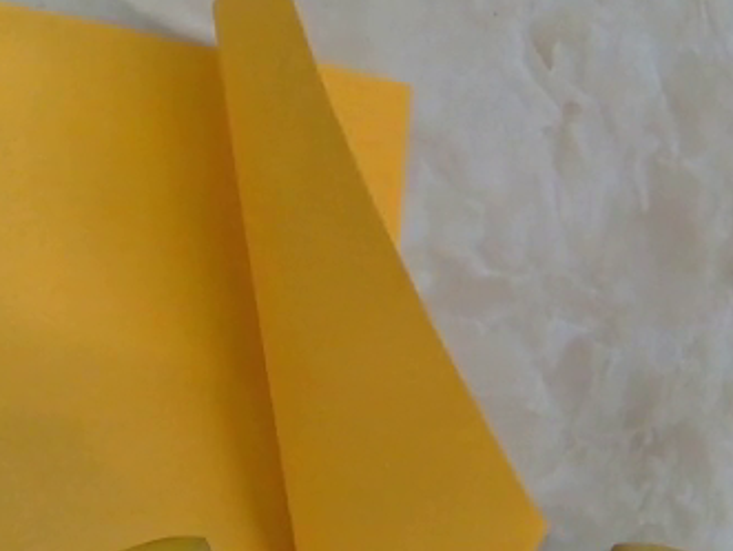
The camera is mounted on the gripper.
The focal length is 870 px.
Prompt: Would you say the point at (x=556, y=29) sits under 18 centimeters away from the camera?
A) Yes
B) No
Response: B

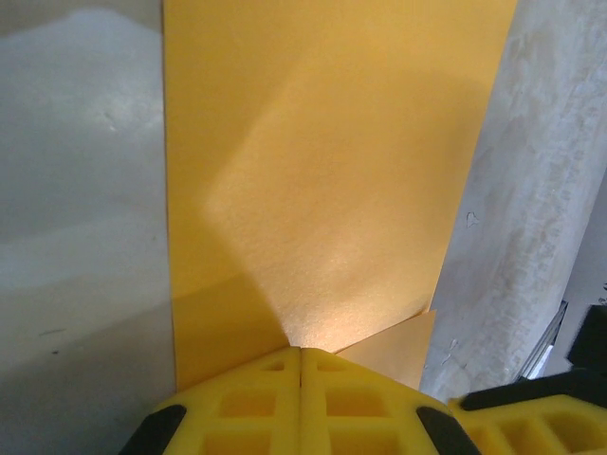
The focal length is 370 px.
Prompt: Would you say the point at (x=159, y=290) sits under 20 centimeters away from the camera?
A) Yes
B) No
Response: A

